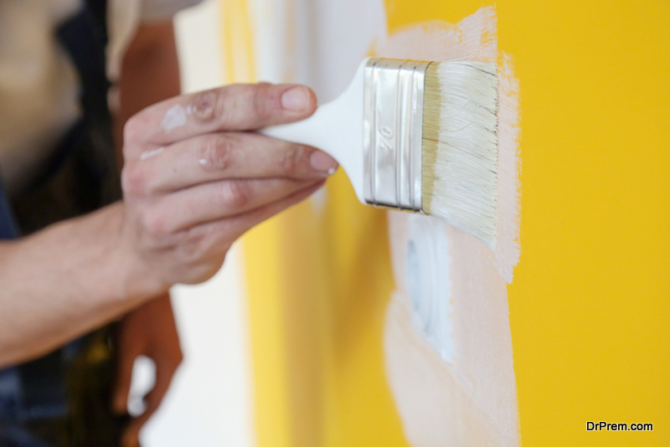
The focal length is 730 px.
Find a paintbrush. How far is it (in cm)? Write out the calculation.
Location: (414, 138)
Edge pixels: (265, 128), (497, 170)
Apparent size = sqrt((497 - 265)^2 + (170 - 128)^2) = 236 px
Real size: about 11.3 cm
Distance = focal length * real size / apparent size = 730 * 11.3 / 236 = 35.0 cm
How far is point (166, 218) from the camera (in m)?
0.43
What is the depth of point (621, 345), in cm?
27.0
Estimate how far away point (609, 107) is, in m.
0.27
